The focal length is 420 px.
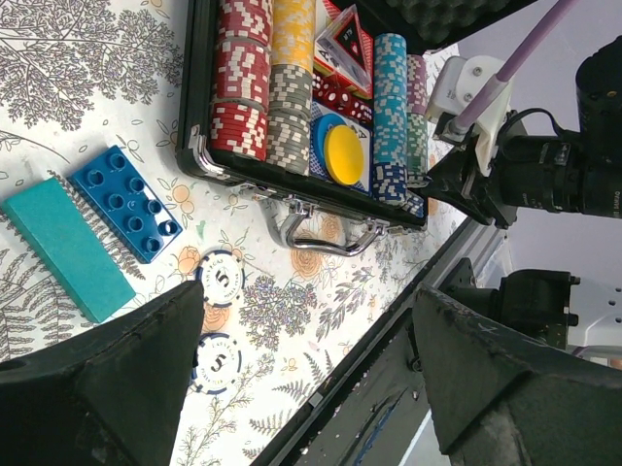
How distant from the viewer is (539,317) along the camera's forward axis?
1.443ft

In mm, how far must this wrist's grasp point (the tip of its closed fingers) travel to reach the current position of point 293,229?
174

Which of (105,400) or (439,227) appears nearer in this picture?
(105,400)

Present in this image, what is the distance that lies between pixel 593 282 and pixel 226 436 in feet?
1.32

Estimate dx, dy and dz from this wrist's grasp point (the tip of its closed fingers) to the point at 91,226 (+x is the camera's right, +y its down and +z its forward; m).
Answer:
(-0.119, -0.024, 0.081)

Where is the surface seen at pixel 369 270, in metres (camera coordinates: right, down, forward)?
(0.061, 0.039, 0.436)

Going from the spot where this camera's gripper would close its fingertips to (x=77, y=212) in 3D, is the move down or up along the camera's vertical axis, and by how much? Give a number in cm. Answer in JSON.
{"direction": "up", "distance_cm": 3.1}

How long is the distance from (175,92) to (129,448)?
0.786 feet

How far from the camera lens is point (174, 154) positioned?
10.76 inches

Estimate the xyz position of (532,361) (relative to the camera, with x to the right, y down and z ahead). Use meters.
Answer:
(0.041, 0.024, 0.077)

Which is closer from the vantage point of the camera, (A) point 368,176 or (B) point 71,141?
(B) point 71,141

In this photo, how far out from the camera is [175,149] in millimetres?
274

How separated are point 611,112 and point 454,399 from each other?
214 millimetres

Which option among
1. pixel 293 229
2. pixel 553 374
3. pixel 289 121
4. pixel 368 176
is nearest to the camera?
pixel 553 374

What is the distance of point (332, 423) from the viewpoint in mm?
371

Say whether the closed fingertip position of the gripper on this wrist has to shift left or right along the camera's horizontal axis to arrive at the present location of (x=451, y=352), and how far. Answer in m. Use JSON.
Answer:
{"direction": "right", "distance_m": 0.038}

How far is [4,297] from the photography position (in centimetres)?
19.7

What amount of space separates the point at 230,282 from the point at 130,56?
159 mm

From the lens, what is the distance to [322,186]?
12.73 inches

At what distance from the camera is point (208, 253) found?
0.941 feet

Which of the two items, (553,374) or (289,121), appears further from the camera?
(289,121)

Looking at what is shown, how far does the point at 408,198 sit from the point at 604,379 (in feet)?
1.25

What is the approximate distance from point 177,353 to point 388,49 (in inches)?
15.31

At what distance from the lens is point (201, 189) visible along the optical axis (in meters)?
0.29

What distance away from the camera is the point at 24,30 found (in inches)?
8.39

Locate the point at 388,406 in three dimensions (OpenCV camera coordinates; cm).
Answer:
(8.1, 18.3, 43.7)

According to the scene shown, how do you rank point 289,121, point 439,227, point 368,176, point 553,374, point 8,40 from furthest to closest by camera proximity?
point 439,227
point 368,176
point 289,121
point 8,40
point 553,374
